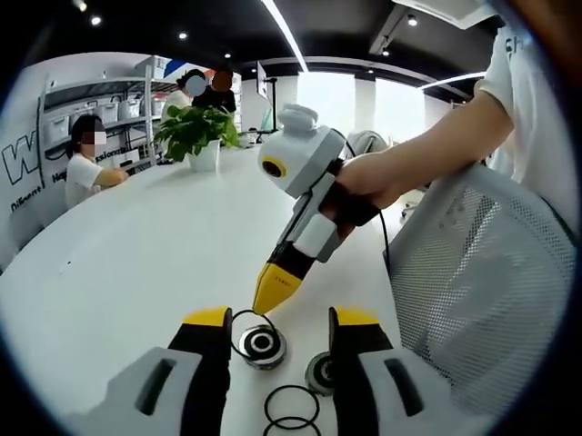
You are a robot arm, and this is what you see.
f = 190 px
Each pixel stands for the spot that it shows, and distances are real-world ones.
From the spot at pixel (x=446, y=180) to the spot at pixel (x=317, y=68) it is 5.901 meters.
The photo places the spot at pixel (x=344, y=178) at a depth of 0.167 meters.
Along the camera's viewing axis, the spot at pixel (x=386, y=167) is 0.167 meters out.
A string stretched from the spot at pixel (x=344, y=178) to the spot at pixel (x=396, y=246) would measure 0.167 meters.
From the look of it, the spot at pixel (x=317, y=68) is 4.167 meters from the camera.
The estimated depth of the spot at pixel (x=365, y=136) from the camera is 0.756 meters.
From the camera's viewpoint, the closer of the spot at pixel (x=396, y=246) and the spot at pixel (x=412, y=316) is the spot at pixel (x=412, y=316).
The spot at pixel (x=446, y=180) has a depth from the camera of 0.194 meters.
